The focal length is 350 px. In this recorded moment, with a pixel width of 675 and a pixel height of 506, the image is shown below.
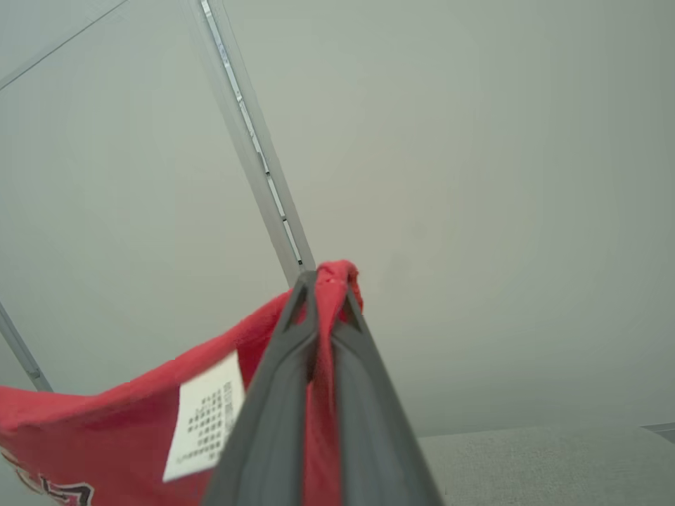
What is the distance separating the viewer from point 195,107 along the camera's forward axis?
72.0cm

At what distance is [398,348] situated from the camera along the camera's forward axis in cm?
82.0

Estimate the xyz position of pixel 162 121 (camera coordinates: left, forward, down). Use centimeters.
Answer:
(38.8, 73.7, -29.2)

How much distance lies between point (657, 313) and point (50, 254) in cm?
142.6

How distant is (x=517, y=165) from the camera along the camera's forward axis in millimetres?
676

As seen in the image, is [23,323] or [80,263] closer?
[80,263]

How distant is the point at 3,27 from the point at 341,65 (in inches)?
32.09

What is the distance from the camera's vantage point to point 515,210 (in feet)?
2.295

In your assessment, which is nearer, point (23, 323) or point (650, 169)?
point (650, 169)

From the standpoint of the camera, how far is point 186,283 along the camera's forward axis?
839 mm

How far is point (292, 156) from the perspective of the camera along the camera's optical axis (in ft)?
2.394

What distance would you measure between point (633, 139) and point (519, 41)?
0.875ft

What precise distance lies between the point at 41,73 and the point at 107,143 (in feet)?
0.757

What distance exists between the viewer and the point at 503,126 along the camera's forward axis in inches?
26.05

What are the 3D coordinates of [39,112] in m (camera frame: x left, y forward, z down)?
(0.721, 0.764, -0.341)

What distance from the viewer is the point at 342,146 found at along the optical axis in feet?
2.331

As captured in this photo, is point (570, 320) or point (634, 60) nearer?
point (634, 60)
